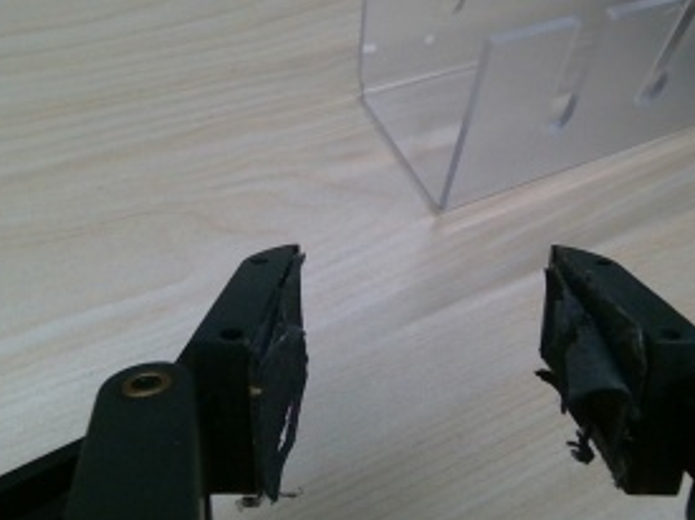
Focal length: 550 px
The depth of the point at x=478, y=185 is 18.2 centimetres.
The depth of the point at x=501, y=417 is 15.0 centimetres.
The depth of the point at x=16, y=276 is 16.9 centimetres.
The depth of the point at x=279, y=364 is 8.1 centimetres.
The depth of the point at x=413, y=395 is 15.3 centimetres.
The depth of the point at x=501, y=410 is 15.1 centimetres.
